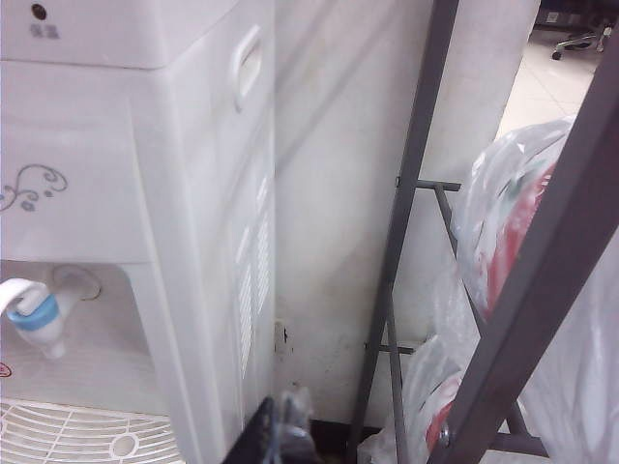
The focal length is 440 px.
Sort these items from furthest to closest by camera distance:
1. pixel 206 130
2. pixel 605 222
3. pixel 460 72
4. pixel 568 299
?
pixel 460 72, pixel 206 130, pixel 568 299, pixel 605 222

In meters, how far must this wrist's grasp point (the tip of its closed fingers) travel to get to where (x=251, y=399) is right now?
0.447

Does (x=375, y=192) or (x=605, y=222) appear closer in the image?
(x=605, y=222)

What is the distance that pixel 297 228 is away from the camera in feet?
1.901

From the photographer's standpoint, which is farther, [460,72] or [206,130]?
[460,72]

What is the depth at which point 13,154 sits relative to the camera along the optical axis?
197 millimetres

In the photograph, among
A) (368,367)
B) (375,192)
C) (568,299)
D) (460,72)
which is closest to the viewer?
(568,299)

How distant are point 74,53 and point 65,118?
2.9cm

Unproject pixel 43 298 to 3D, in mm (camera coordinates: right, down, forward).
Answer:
(-157, 39, 255)

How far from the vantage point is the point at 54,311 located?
10.23 inches

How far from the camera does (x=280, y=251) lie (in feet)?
1.978

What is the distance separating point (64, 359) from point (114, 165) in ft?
0.744

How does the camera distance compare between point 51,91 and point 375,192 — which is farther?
point 375,192

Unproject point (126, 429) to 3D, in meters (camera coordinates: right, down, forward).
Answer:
(-0.167, 0.177, 0.392)

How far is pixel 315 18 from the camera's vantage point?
17.04 inches

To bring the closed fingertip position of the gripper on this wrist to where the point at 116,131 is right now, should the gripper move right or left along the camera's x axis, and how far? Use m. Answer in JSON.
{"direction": "left", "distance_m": 0.076}

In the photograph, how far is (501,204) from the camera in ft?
1.127

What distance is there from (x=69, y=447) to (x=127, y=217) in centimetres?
28.1

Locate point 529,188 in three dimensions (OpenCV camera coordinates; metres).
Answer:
(0.150, -0.030, 0.309)

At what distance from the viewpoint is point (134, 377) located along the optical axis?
359mm

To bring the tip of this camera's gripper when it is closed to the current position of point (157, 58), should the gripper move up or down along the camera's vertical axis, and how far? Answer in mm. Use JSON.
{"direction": "up", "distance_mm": 105}

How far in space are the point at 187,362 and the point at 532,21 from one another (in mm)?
423

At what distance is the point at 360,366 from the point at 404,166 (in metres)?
0.388

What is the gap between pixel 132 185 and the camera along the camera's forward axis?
0.204 metres

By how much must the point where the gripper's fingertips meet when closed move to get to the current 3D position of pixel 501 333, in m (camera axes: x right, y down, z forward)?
(0.090, 0.008, 0.095)

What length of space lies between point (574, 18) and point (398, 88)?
11.832ft

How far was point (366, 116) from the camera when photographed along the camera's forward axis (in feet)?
1.597
